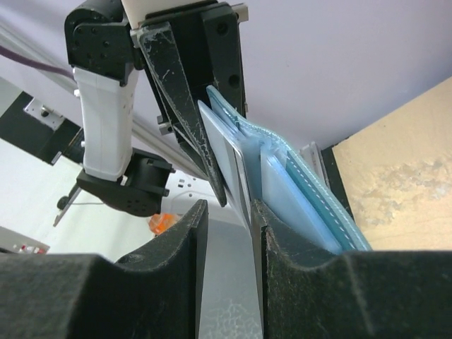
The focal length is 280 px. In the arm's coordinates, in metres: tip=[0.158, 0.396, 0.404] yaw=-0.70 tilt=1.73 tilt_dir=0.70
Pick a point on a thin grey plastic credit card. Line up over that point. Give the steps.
Thin grey plastic credit card: at (227, 159)
Where the gripper would land: below the image
Offset right in the image ≈ 0.013 m
Offset up in the image ≈ 0.014 m
Image right, in the arm's axes = (cos(yaw), sin(yaw)) = (cos(-0.70), sin(-0.70)) = (0.765, -0.644)
Image up, in the arm's axes = (-sin(yaw), cos(yaw)) = (0.644, 0.765)
Move = offset right * image right + offset up * image up = 0.013 * (0.765, -0.644) + 0.014 * (0.644, 0.765) = (0.019, 0.002) m
Target = tip + move = (0.158, 0.396) + (0.019, 0.002) = (0.177, 0.398) m
Distance to move = sqrt(0.019^2 + 0.002^2) = 0.019 m
Already lined up (within 0.02 m)? 0.019 < 0.02, so yes
